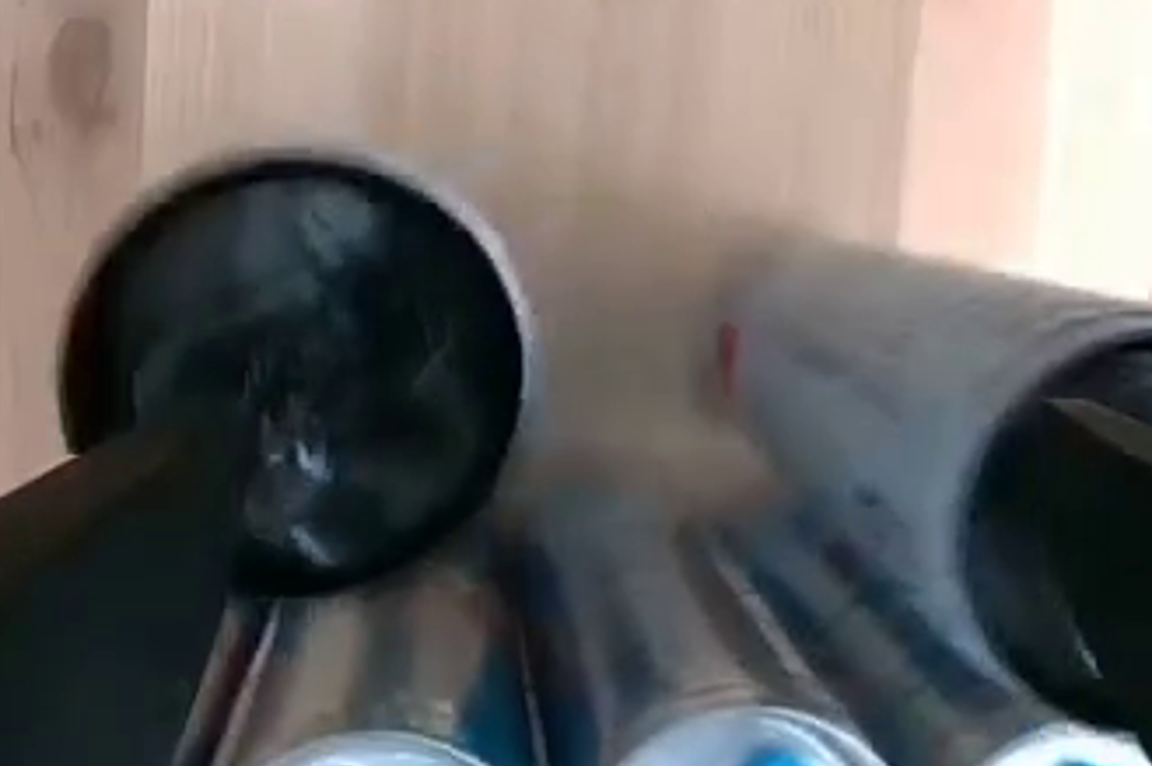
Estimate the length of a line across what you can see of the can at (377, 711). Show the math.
True size ~ 4.7 cm
Edges: (236, 711), (530, 711)
Size in pixels = 530 - 236 = 294 px
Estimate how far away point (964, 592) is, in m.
0.147
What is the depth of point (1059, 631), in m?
0.148
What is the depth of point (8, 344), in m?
0.322
